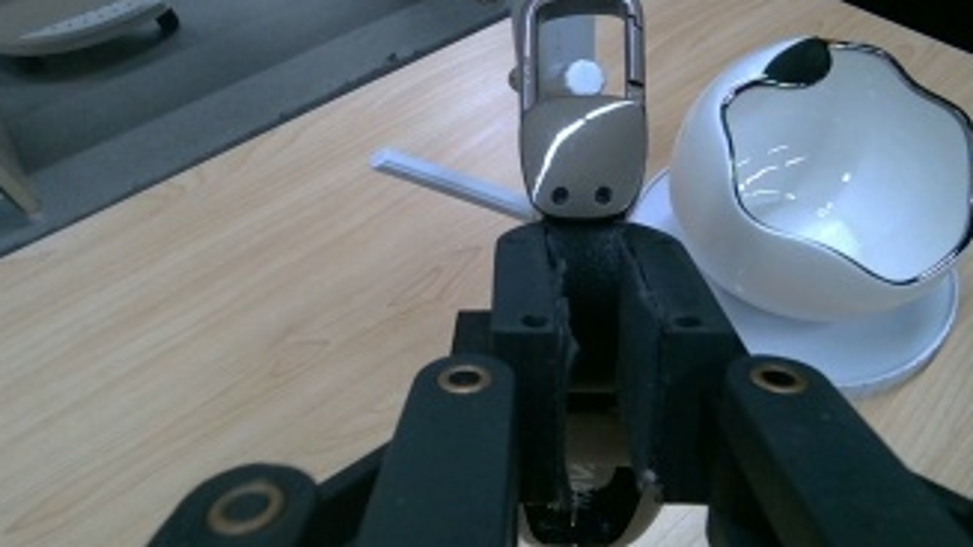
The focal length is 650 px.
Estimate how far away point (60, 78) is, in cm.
158.1
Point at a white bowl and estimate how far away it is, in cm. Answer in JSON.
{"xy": [825, 153], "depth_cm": 33.9}
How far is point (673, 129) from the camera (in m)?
0.434
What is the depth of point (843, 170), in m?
0.339
